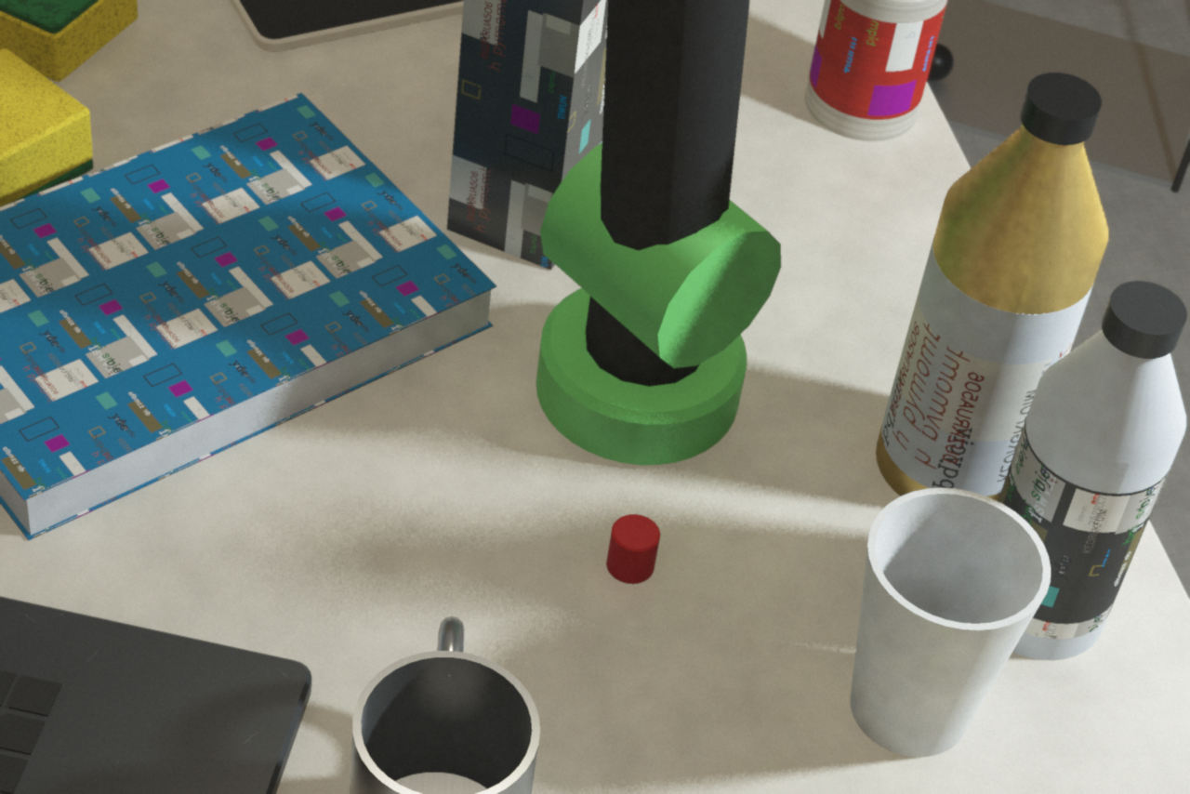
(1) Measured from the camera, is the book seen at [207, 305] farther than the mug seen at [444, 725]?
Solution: yes
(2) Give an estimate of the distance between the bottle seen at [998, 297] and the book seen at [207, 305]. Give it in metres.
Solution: around 0.360 meters
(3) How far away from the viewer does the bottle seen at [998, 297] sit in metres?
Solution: around 0.957 meters
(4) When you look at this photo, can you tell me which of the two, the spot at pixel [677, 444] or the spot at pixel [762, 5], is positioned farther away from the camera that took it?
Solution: the spot at pixel [762, 5]
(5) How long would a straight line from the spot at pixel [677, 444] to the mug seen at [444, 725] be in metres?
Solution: around 0.203 meters
